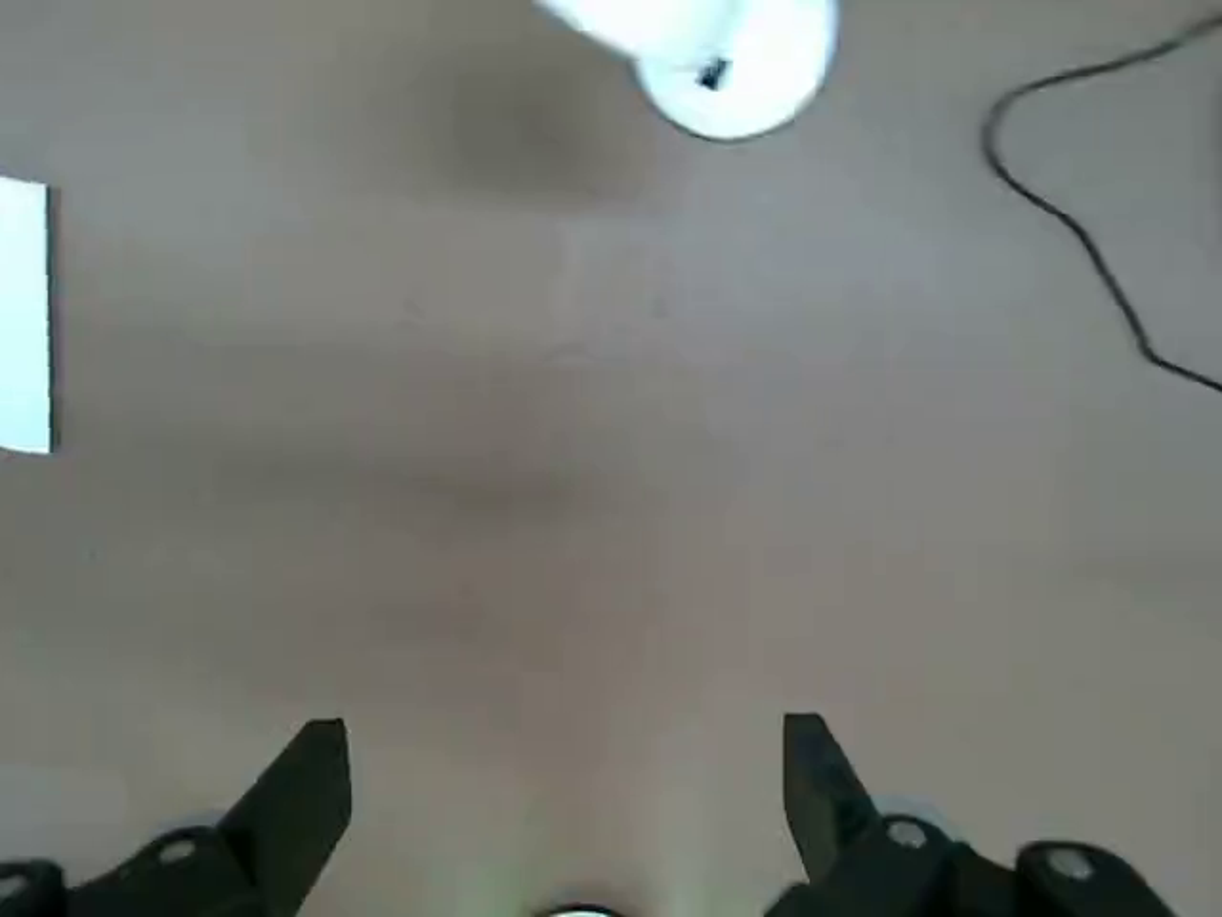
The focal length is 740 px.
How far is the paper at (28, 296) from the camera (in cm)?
58.8
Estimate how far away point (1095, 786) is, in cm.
61.7
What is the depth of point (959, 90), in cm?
51.5
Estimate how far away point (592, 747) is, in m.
0.640
